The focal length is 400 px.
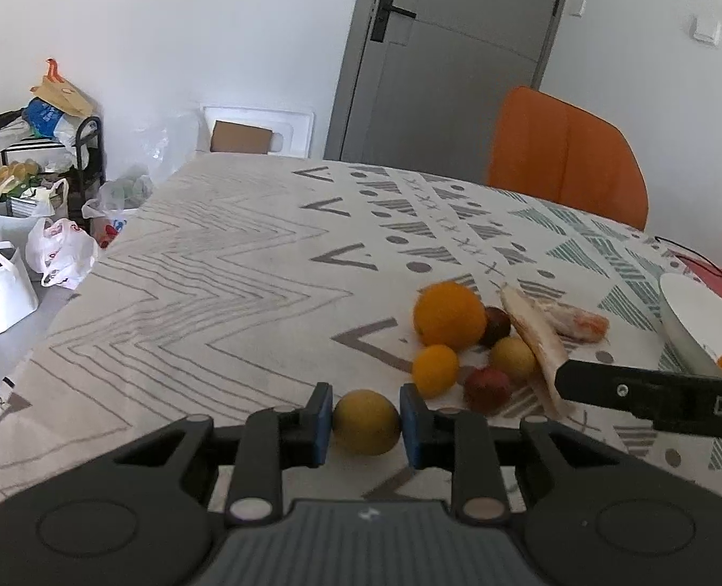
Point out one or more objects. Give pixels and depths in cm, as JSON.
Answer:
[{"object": "small yellow fruit", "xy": [366, 421], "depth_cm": 12.8}, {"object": "orange chair", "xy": [567, 156], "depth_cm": 76.6}, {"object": "dark plum", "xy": [498, 324], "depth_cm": 22.5}, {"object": "red plum", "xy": [487, 389], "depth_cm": 18.4}, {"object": "grey door", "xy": [453, 44], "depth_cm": 137.8}, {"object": "cluttered rack", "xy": [82, 154], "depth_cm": 122.1}]

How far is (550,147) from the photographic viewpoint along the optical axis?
0.731m

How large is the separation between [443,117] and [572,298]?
1.483 meters

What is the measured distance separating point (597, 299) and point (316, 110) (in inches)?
57.26

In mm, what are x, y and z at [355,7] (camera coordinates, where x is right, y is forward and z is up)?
(-26, 1243, 1099)

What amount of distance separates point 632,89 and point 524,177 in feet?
2.716

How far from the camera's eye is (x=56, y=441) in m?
0.122

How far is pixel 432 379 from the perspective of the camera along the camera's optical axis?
188mm

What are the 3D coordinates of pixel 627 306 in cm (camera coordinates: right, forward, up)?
(25.7, 32.1, -1.2)

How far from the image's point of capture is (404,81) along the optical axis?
145.4 centimetres

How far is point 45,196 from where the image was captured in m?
1.038

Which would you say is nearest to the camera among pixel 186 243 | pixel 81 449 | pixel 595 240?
pixel 81 449

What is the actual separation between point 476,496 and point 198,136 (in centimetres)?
153.6

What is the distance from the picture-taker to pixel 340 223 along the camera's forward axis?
0.322m

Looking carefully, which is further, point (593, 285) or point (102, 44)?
point (102, 44)

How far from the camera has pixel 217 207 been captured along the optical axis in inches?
12.13

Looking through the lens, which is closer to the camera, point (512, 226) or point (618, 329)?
point (618, 329)

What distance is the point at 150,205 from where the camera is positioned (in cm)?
29.6
